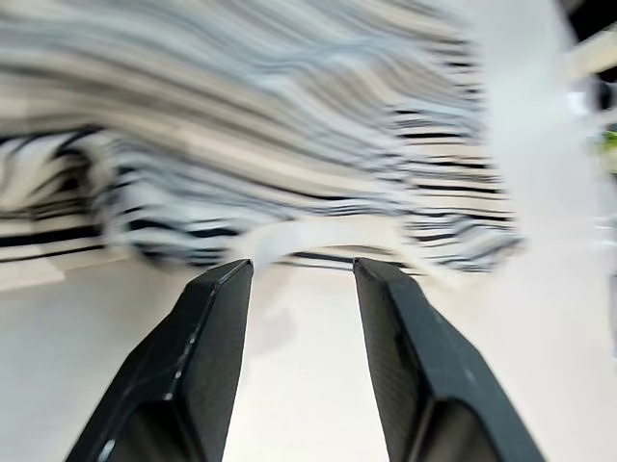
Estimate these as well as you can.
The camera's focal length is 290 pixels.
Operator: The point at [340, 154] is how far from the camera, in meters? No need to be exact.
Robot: That's 0.19 m.
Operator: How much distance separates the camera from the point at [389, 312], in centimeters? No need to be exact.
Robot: That's 7 cm.
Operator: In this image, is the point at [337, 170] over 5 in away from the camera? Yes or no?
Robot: yes
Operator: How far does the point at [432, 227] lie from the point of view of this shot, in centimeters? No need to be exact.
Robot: Somewhere near 23 cm.
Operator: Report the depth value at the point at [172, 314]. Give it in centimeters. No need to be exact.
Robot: It's about 6 cm away.
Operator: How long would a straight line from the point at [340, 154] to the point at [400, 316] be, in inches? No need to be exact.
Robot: About 6 in.
